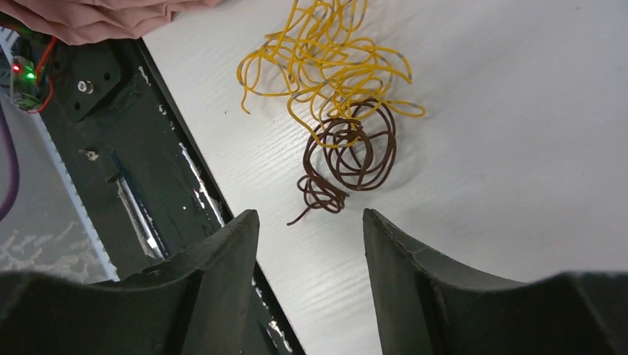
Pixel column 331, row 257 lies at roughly 205mm from the camera.
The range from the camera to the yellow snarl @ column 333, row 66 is 194mm.
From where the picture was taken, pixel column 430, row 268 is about 78mm away.
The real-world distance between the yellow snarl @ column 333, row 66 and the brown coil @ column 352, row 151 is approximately 54mm.
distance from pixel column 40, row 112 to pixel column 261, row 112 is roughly 213mm
